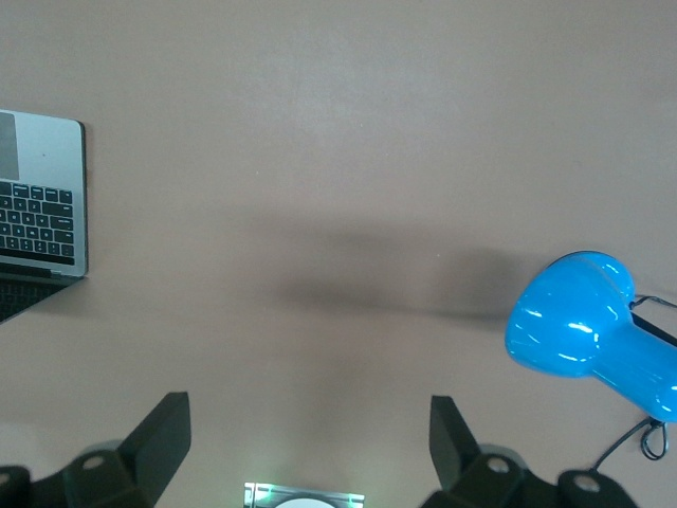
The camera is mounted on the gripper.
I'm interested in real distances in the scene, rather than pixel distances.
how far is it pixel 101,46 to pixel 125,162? around 14.1 cm
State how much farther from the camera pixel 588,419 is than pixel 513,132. around 10.8 cm
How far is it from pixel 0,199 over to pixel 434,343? around 62.8 cm
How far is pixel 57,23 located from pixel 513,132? around 58.2 cm
